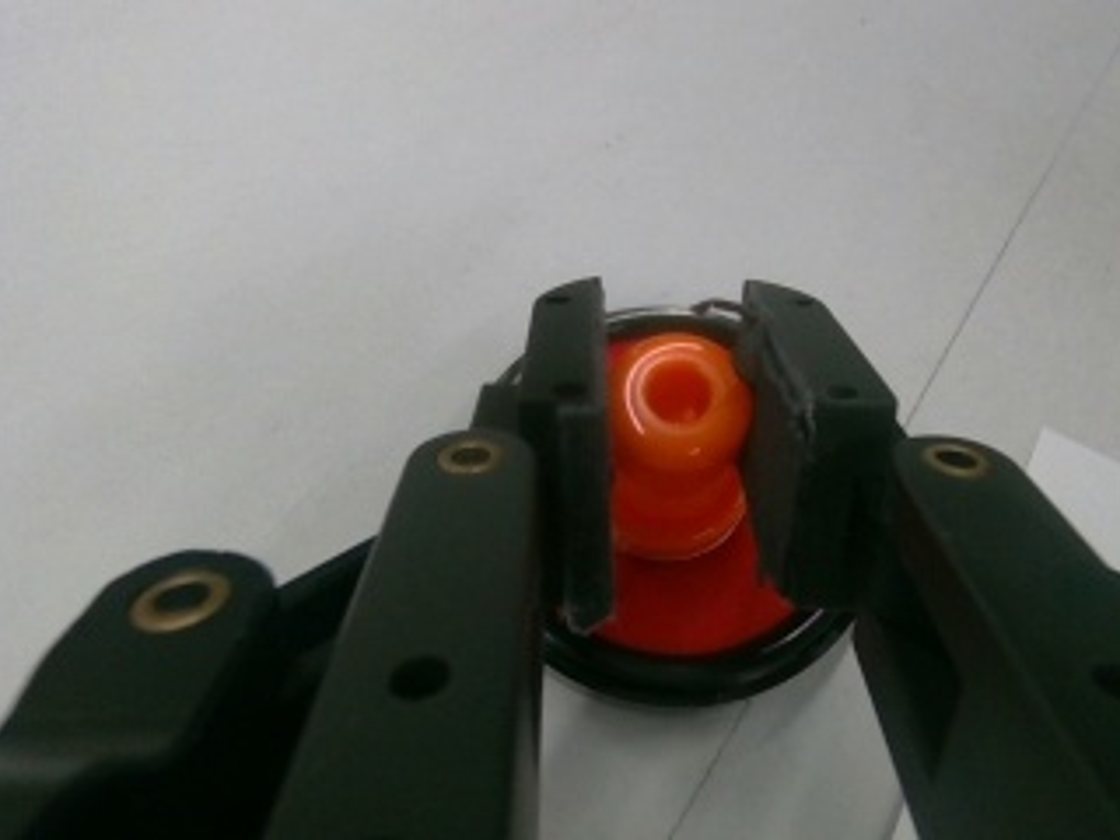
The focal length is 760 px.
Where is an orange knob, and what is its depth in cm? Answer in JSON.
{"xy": [677, 393], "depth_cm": 10.4}
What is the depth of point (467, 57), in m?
0.186
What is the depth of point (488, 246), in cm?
15.9
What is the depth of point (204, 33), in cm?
18.6
